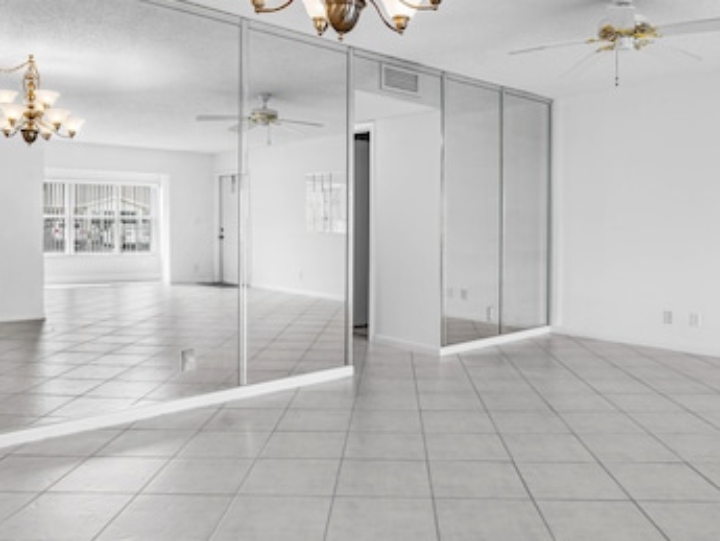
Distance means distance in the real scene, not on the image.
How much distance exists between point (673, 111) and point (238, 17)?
433 cm

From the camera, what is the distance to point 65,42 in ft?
12.0

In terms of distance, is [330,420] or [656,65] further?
[656,65]

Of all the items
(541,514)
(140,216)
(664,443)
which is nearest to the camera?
(541,514)

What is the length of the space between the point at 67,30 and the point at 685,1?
389 cm

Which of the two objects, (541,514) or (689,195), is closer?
(541,514)

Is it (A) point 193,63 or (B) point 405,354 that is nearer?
(A) point 193,63

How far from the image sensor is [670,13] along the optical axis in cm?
396

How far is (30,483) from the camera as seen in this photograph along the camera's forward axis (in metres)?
2.98

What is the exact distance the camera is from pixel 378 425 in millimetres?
3787

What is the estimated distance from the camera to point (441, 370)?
5191 millimetres

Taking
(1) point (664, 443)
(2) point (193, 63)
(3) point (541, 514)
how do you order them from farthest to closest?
(2) point (193, 63) > (1) point (664, 443) > (3) point (541, 514)

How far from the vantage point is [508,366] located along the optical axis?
5.32m

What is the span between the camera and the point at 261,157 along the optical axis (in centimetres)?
452

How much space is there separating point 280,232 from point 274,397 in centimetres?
246

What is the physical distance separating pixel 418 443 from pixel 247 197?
2.17 meters

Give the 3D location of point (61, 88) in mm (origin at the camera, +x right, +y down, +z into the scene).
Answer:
(-1840, -1133, 3769)

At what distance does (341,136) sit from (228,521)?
3.24m

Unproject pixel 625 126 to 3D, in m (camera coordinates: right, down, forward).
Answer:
(2.83, -1.54, 6.22)

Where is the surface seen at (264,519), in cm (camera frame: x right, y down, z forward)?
(-39, 101, 260)

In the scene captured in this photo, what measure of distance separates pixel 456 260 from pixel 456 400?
1871 millimetres

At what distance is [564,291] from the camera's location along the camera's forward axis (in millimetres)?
6835

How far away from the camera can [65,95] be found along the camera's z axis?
3.82 m
